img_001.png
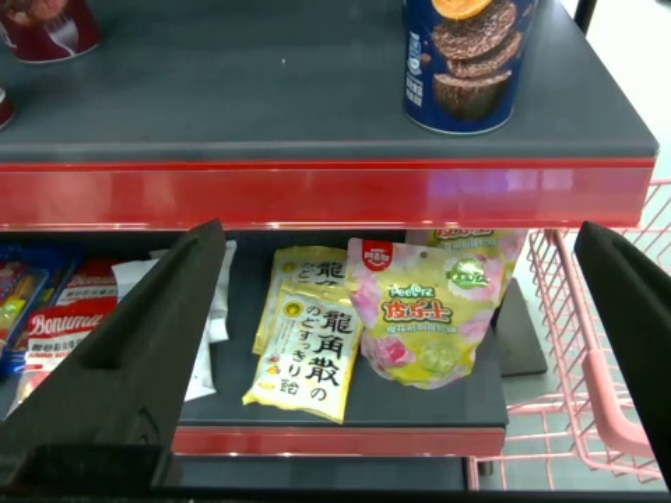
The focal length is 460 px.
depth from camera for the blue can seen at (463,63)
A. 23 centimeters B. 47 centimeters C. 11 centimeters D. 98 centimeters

A

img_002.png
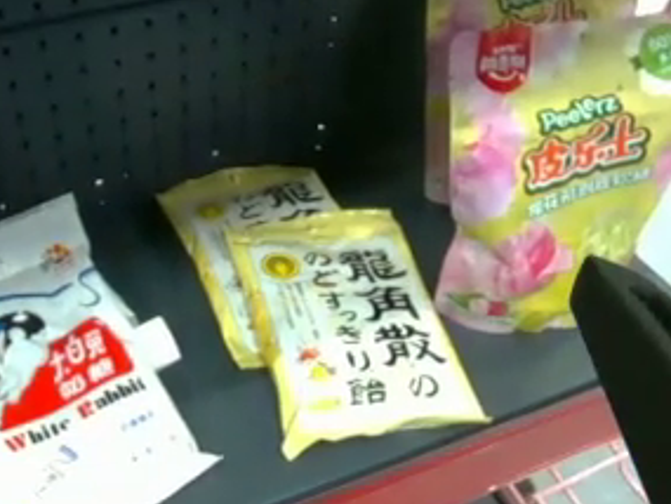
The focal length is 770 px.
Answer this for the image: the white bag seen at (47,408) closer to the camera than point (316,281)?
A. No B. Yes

B

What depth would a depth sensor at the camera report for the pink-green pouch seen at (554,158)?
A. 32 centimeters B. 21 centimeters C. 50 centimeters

C

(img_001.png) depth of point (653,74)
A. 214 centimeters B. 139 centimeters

A

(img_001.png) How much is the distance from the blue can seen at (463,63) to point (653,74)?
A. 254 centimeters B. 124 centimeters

A

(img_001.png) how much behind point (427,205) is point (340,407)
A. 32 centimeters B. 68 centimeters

A

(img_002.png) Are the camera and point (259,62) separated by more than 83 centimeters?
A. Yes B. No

B

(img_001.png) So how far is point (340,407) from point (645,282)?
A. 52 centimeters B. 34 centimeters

A

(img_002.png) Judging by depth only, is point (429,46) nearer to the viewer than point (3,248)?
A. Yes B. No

B

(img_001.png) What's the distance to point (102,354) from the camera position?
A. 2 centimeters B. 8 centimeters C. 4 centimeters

B

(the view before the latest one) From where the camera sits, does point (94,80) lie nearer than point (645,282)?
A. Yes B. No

B

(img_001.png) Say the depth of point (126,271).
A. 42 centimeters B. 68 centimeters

B

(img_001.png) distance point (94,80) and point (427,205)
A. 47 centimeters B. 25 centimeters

B

